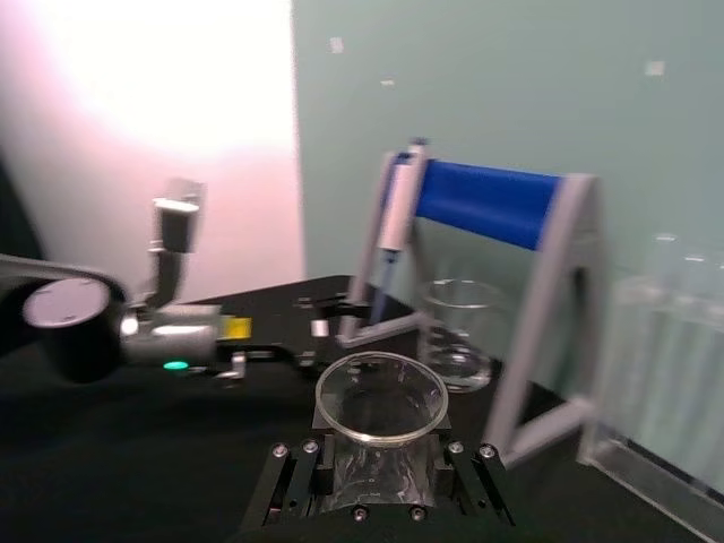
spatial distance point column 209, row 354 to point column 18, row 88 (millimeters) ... 750
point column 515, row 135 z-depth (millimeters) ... 527
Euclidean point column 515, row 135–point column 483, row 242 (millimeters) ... 146
